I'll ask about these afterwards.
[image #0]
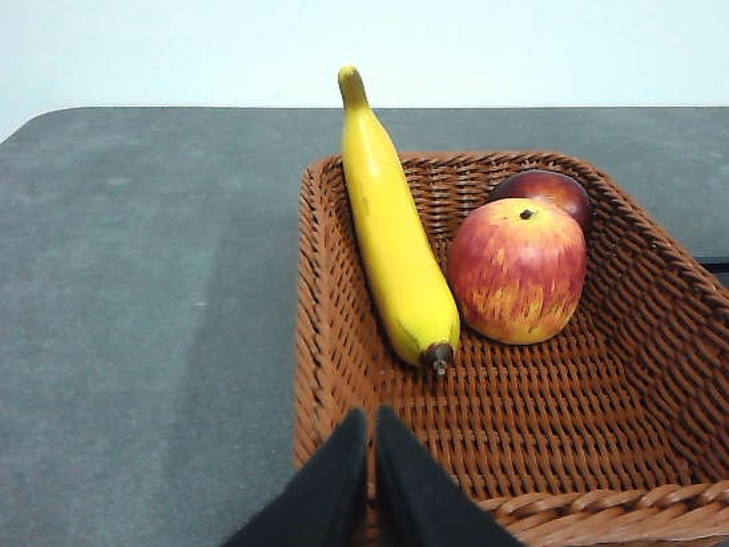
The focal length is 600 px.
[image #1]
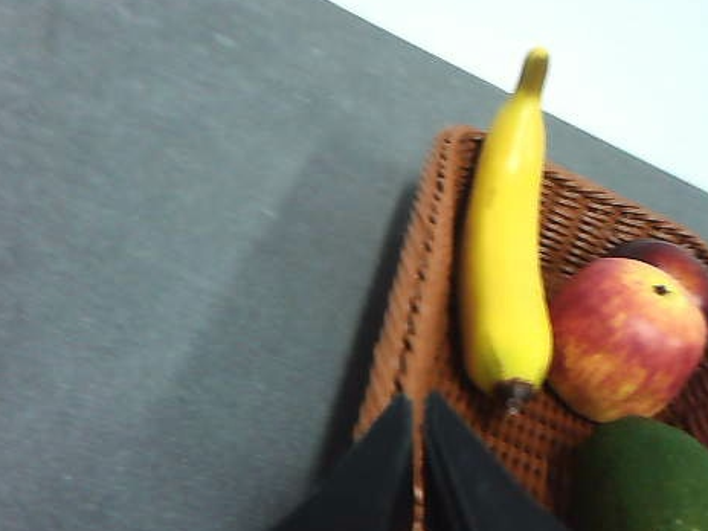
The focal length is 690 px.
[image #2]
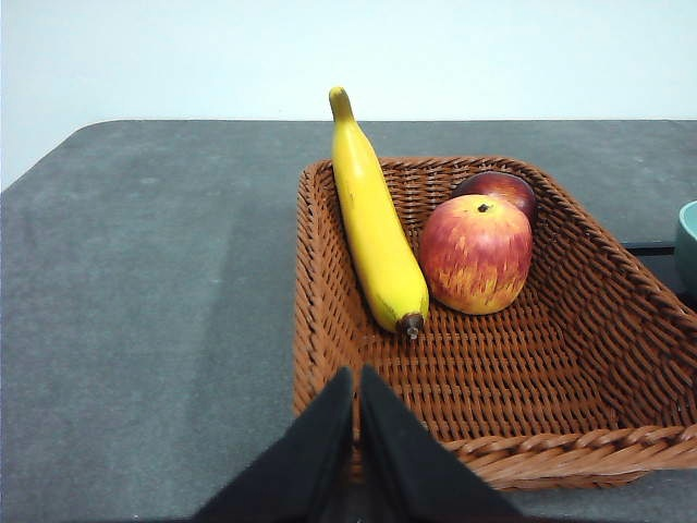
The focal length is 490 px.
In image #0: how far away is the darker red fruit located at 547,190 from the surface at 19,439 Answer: 11.8 inches
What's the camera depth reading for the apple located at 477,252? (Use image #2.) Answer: 11.4 inches
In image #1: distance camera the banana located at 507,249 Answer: 12.8 inches
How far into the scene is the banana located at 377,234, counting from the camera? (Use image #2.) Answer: 12.7 inches
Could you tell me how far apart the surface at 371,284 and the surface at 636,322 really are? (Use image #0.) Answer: 5.4 inches
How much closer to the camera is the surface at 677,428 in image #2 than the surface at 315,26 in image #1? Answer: 17.6 inches
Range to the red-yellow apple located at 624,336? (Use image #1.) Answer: 11.3 inches
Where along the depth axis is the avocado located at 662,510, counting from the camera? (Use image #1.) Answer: 8.8 inches
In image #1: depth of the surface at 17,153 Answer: 13.0 inches
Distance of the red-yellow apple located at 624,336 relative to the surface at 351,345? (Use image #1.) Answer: 4.7 inches
